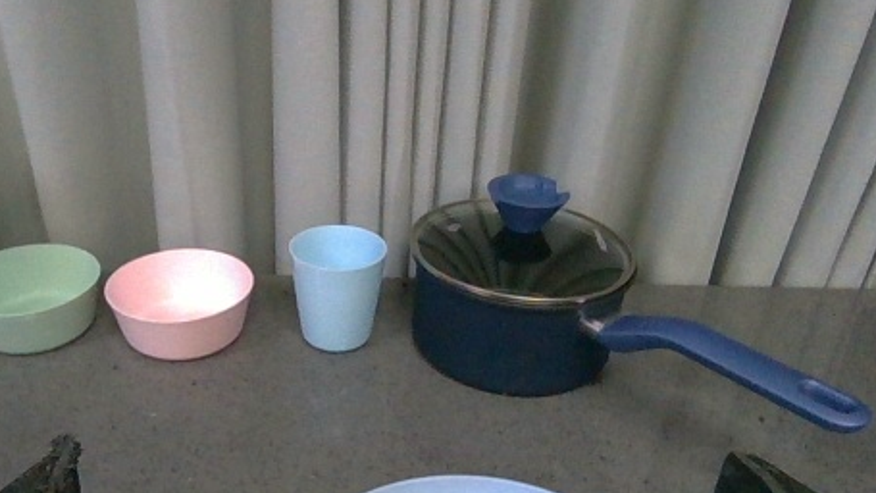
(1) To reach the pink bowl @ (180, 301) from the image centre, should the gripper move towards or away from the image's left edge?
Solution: towards
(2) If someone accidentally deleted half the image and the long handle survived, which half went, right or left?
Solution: left
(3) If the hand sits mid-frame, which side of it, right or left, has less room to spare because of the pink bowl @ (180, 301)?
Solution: left
